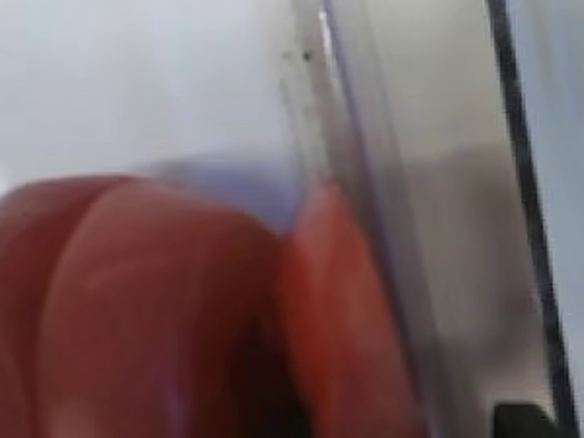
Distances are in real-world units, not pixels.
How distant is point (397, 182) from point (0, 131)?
0.07 m

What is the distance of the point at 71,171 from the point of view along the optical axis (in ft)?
0.54

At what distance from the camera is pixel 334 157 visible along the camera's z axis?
15.5cm

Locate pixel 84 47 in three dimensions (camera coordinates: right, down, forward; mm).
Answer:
(-32, -27, 158)

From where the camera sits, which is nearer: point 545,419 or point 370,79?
point 545,419

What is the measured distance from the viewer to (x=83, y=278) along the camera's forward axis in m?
0.11

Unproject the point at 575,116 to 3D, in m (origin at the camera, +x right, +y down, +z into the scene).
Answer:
(0.044, -0.016, 0.145)

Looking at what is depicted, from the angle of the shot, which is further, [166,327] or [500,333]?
[500,333]

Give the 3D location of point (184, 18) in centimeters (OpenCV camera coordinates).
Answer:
(-1.7, -3.1, 15.4)

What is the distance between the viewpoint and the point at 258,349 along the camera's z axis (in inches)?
4.70

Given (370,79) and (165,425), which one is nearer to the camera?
(165,425)

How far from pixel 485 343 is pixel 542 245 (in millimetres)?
19

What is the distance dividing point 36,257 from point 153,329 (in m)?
0.02

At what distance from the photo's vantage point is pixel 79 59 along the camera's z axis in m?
0.16

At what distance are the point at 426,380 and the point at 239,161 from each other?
0.159 feet

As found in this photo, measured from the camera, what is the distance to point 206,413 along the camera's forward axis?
0.355ft

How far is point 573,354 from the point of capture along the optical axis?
0.505 feet

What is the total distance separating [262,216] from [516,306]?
45 millimetres

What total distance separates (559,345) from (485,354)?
1.3 centimetres

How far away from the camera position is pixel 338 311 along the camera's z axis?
10.7cm

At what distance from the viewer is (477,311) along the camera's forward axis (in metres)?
0.16
